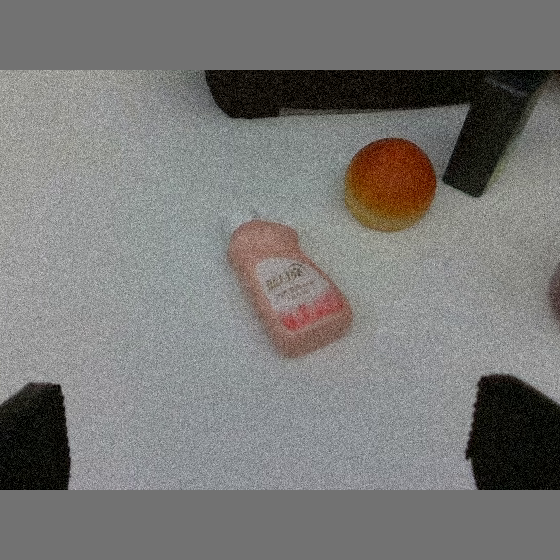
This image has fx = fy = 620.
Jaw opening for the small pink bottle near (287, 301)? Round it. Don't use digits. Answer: Five centimetres
